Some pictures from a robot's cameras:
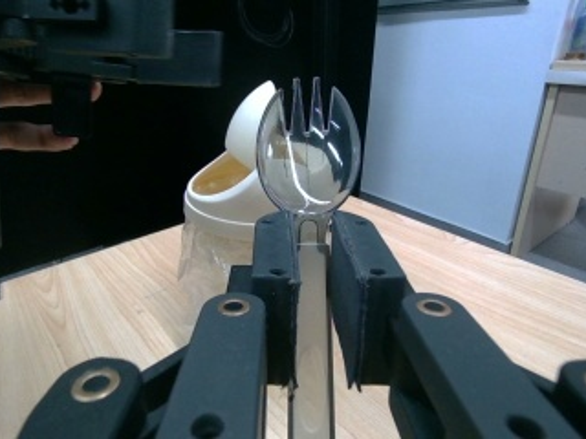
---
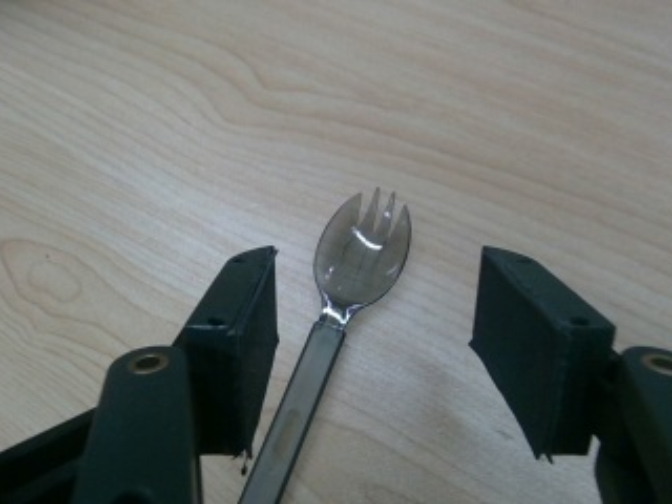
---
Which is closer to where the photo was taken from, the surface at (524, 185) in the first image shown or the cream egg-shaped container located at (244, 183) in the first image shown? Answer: The cream egg-shaped container located at (244, 183) in the first image shown
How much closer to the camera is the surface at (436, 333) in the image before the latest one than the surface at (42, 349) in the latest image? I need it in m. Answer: 0.10 m
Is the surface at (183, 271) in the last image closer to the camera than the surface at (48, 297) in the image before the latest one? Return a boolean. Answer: True
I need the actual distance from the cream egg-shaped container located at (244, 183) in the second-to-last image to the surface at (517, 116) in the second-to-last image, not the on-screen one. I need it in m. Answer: Around 1.40 m
